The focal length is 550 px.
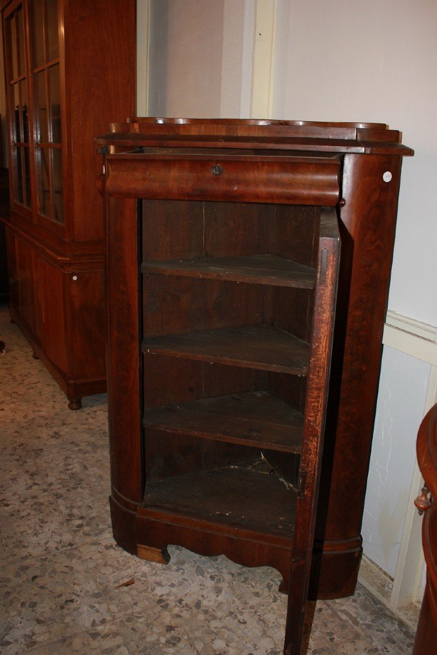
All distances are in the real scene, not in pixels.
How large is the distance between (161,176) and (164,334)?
592 millimetres

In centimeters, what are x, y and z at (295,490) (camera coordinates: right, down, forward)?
(26, 56, 186)

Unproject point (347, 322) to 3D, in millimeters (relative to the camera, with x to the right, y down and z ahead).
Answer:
(355, -13, 1490)

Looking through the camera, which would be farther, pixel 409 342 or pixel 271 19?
pixel 271 19

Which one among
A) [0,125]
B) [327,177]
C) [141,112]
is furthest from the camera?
[0,125]

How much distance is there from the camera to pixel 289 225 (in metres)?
1.77

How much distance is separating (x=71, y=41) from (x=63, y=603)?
2.30 meters

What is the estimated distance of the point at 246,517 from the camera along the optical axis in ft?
5.66

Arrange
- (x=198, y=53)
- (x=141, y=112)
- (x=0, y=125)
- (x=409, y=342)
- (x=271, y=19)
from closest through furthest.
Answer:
(x=409, y=342), (x=271, y=19), (x=198, y=53), (x=141, y=112), (x=0, y=125)

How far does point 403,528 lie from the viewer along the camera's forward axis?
63.5 inches

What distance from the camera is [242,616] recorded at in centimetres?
163

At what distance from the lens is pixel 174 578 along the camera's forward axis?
178 cm

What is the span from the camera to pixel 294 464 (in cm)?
191

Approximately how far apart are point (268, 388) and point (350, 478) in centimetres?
52

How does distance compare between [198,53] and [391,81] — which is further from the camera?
[198,53]

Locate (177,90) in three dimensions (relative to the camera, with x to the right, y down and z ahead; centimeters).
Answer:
(-19, -108, 247)

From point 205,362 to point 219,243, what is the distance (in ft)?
1.39

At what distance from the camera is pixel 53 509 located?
83.4 inches

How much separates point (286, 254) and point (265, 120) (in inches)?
16.9

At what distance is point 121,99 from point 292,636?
238cm

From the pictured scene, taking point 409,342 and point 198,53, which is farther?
point 198,53

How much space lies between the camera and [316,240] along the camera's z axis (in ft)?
5.34

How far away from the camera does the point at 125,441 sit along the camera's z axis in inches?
69.8
